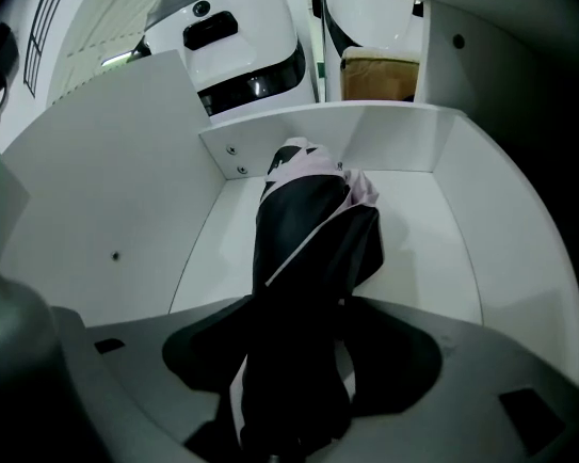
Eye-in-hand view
Q: which is nearer, the surface at (198,285) or the surface at (240,187)
A: The surface at (198,285)
Q: In this image, which is closer: the surface at (413,168) or the surface at (430,203)?
A: The surface at (430,203)
Q: Checking: how far is the surface at (417,98) from my camera right now?
A: 11.7 centimetres
Q: camera to the surface at (419,127) distance pls
A: 12.2 centimetres
Q: camera to the surface at (385,109) distance pls
A: 11.8 centimetres
Q: what is distance between the surface at (419,127) and the surface at (240,187)
A: 23.1 centimetres
